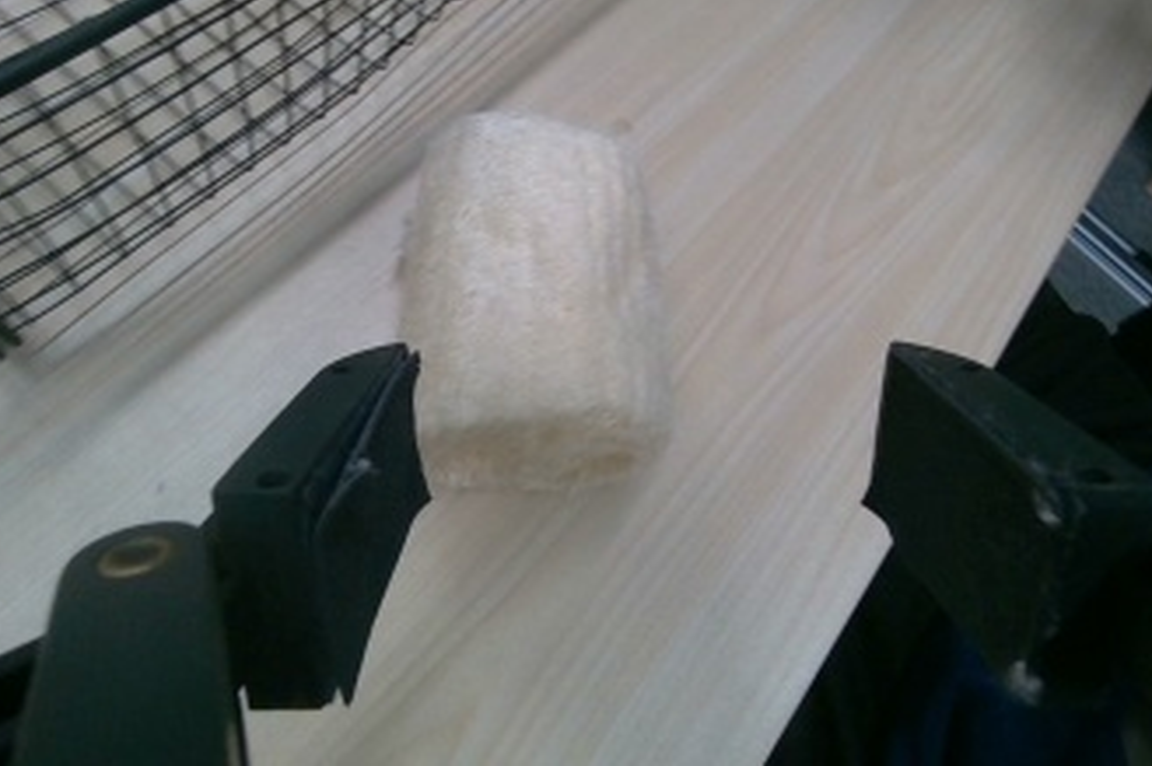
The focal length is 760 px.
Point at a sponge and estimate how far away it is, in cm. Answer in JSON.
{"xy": [530, 323], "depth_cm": 15.5}
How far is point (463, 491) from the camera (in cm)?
20.2
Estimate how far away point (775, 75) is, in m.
0.283
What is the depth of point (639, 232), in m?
0.179
